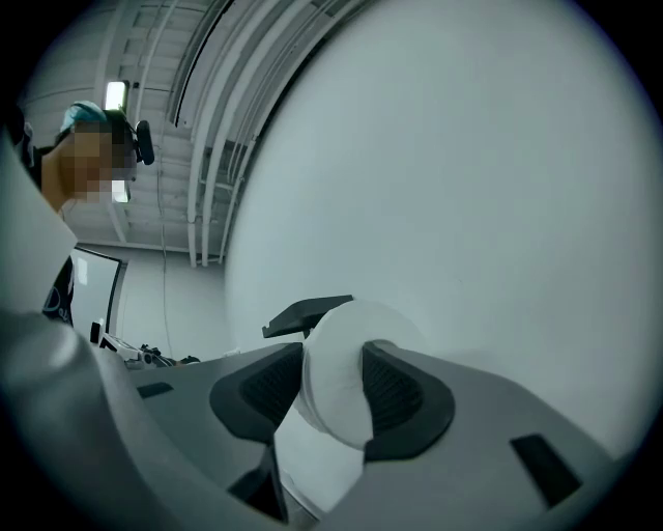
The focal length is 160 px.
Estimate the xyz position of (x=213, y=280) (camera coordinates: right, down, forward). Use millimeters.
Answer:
(-1923, 261, 2185)

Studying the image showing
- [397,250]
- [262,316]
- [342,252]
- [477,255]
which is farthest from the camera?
[262,316]

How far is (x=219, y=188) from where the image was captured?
1.493 m

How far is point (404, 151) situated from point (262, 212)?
0.677 metres

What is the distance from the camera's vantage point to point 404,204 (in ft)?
0.631

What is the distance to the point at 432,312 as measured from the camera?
156 mm

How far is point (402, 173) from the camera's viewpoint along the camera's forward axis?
7.69 inches

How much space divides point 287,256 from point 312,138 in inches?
14.86

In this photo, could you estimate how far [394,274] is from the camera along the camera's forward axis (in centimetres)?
19.8

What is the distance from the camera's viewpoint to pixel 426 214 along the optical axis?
0.170 meters

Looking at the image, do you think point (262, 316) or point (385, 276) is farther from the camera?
point (262, 316)

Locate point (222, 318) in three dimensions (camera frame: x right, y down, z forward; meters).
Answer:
(-1.606, 0.793, 1.944)

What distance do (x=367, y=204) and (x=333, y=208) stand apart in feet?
0.278

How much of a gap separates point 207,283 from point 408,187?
2.857 meters

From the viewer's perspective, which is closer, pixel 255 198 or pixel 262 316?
pixel 262 316

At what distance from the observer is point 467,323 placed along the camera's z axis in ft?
0.416

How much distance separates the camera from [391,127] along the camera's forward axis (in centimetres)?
20.8

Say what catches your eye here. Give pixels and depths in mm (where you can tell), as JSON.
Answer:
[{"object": "roll", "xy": [337, 385]}, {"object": "holder", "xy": [307, 312], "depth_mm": 185}]
